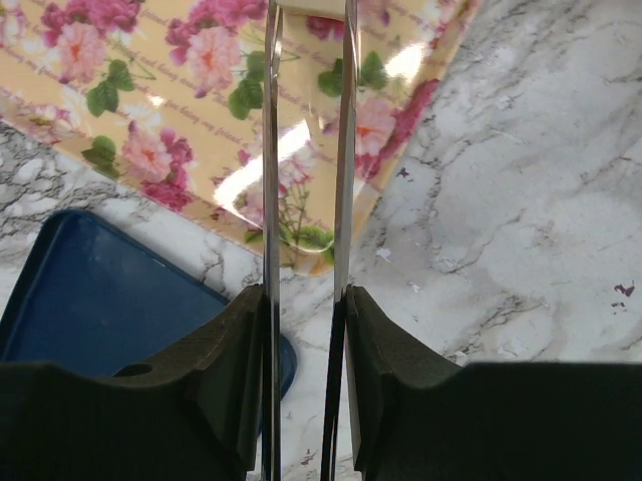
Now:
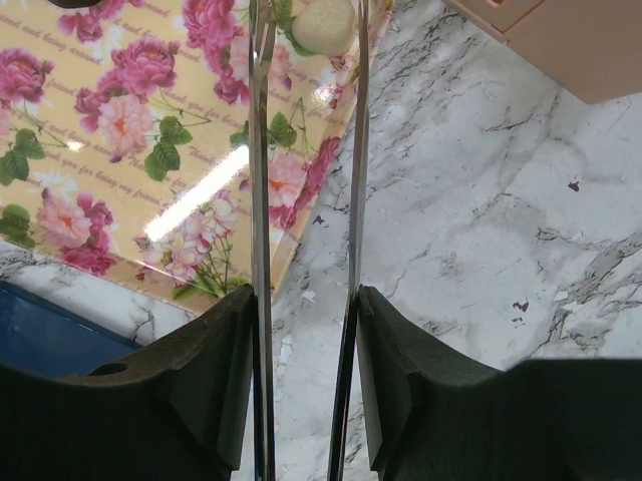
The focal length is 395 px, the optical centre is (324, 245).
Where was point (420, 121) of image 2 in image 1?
[532, 68]
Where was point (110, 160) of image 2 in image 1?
[195, 95]
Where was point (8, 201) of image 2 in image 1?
[98, 133]
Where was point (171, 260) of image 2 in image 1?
[245, 203]
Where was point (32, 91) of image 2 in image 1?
[127, 21]
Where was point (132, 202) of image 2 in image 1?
[213, 140]
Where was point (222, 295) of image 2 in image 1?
[293, 244]
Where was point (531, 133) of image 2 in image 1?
out of view
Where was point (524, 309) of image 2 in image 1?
[628, 293]
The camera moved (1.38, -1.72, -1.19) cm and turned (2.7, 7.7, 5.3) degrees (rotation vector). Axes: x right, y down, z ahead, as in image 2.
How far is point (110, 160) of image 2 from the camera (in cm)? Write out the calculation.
Match in image 1: (195, 95)
Lens distortion: small
Corrected for the turn = (195, 95) rotated by (-2.7, -7.7, -5.3) degrees = (123, 124)
Disparity in y = 124 - 160 = -36 px
Pixels from centre = 124 - 245 = -121 px
Depth = (focal length · move down - pixels from centre · move ahead) / disparity = (395 · (-1.72) - (-121) · (-1.19)) / (-36) = (-679.4 - 143.99) / (-36) = -823.39 / (-36) = 22.9 cm
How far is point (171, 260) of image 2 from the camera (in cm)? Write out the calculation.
Match in image 1: (245, 203)
Lens distortion: small
Corrected for the turn = (245, 203) rotated by (-2.7, -7.7, -5.3) degrees = (186, 231)
Disparity in y = 231 - 260 = -29 px
Pixels from centre = 231 - 245 = -14 px
Depth = (focal length · move down - pixels from centre · move ahead) / disparity = (395 · (-1.72) - (-14) · (-1.19)) / (-29) = (-679.4 - 16.66) / (-29) = -696.06 / (-29) = 24.0 cm
